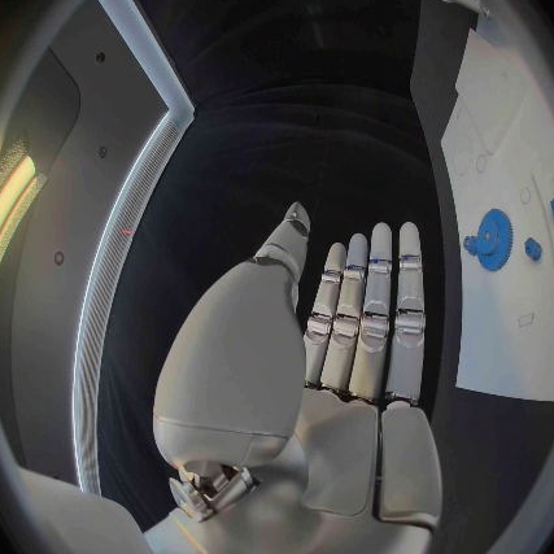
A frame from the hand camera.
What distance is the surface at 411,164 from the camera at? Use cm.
55.5
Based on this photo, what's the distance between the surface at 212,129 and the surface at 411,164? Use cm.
132.6
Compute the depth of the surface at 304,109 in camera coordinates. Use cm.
84.7
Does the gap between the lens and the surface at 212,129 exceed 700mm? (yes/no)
Yes
